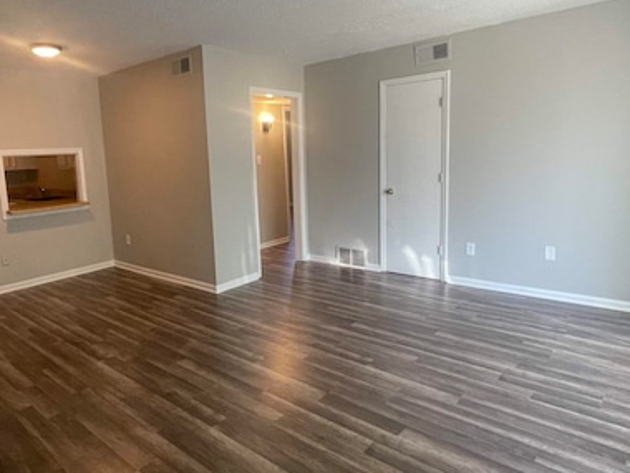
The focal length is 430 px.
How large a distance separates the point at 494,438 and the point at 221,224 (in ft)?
10.3

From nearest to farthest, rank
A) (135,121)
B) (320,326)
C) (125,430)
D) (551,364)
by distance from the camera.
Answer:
1. (125,430)
2. (551,364)
3. (320,326)
4. (135,121)

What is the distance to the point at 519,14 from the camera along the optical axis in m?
3.76

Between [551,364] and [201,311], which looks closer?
[551,364]

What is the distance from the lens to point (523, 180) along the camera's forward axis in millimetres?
4146

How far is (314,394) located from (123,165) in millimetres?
4025

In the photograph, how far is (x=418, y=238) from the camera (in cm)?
494

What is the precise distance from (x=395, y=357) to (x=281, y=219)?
4188 millimetres

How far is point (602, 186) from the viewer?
3.79 meters

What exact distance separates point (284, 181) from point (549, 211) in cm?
396

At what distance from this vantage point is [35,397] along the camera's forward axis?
8.51 feet

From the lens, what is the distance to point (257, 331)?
356 centimetres

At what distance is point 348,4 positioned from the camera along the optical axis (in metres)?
3.21

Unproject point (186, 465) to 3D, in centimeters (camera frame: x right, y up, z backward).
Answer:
(-62, -108, -204)

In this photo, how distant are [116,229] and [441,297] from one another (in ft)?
13.7

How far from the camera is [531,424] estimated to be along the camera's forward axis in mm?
2377

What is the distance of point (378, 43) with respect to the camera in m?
4.58

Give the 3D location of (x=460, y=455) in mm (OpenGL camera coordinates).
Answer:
(670, -1025, -2135)

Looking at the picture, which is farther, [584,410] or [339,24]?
[339,24]

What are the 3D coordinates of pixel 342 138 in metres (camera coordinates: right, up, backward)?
(0.31, 1.22, -5.29)

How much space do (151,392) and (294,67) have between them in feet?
13.4

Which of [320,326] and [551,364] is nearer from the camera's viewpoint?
[551,364]

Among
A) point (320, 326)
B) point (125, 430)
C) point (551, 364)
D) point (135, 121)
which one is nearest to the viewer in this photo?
point (125, 430)
